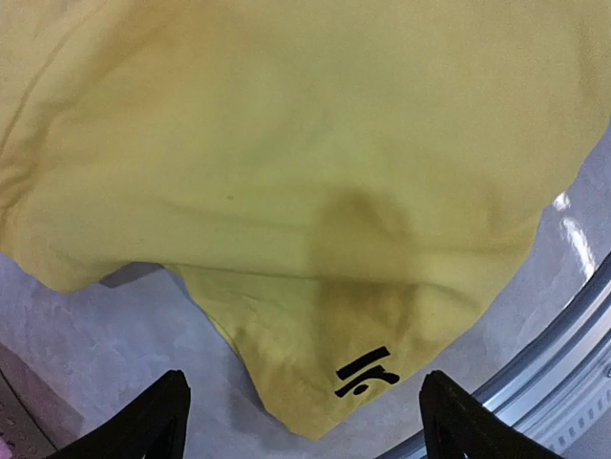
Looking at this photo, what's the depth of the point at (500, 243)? Somewhere near 13cm.
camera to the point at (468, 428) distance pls I'd say 6cm.
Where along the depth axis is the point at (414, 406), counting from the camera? About 16cm.
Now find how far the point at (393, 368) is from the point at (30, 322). I'd say 24cm.
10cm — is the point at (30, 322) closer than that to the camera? No.
